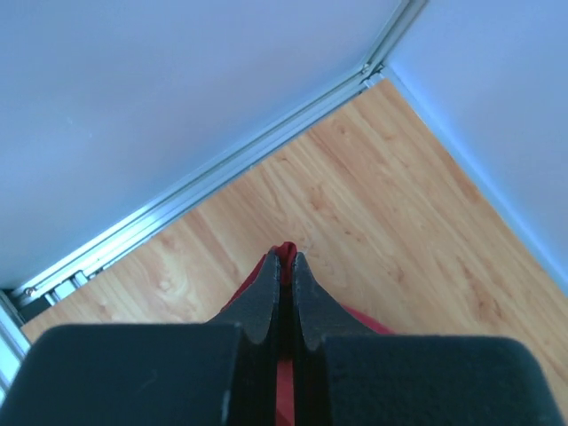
1. Which of these is closer to the viewer: the point at column 291, row 72 or the point at column 422, row 152?
the point at column 291, row 72
2. From the camera's point of view, which is nearer: the point at column 303, row 292 or the point at column 343, row 412?
the point at column 343, row 412
3. Work out how far the point at column 423, row 98 is from the camera's viewpoint.
66.0 cm
4. Hey, which is nearer the camera, the point at column 286, row 286 or the point at column 474, row 138?
the point at column 286, row 286
5. Checking: how far is the point at column 343, row 412 from the point at column 291, row 72?
49.9 cm
